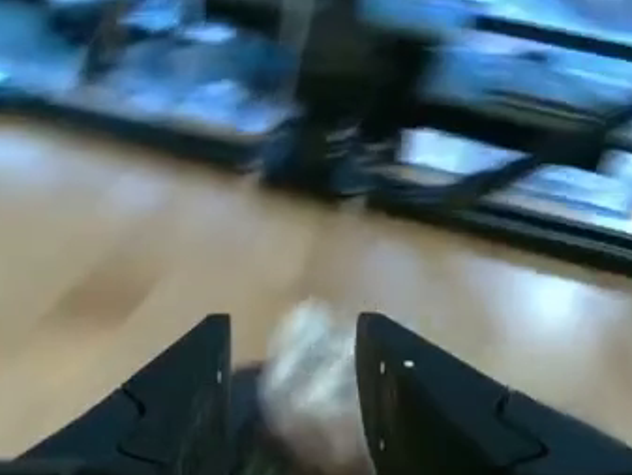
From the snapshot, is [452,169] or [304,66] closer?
[304,66]

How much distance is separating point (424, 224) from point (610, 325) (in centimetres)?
18.6

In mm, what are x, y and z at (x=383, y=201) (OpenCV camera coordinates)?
(66, -36, 629)

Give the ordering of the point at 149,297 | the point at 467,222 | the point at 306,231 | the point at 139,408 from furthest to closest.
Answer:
the point at 467,222 > the point at 306,231 > the point at 149,297 > the point at 139,408

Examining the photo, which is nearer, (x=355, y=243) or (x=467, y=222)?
(x=355, y=243)

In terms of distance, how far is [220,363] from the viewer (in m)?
0.085

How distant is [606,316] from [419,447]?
491 millimetres

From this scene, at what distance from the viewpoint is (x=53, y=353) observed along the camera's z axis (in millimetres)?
326

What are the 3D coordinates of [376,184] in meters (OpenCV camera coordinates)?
(0.058, -0.053, 0.626)

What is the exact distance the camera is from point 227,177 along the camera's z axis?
2.029 feet

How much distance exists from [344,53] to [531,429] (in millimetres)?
530

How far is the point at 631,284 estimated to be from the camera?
600 mm

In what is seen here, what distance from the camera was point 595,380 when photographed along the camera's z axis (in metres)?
0.436

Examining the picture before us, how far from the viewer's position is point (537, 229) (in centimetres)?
63.2

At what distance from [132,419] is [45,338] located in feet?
1.003

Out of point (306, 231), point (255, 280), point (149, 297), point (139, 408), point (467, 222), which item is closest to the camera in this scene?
point (139, 408)

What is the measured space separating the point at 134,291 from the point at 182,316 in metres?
0.040

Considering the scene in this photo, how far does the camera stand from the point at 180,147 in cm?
65.0

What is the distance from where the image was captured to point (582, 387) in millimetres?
425

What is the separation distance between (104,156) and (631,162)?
51.5cm

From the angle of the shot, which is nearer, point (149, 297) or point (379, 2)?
point (149, 297)

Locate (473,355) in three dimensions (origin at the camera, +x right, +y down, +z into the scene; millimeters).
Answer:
(105, 80, 428)

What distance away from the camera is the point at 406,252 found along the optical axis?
0.551m
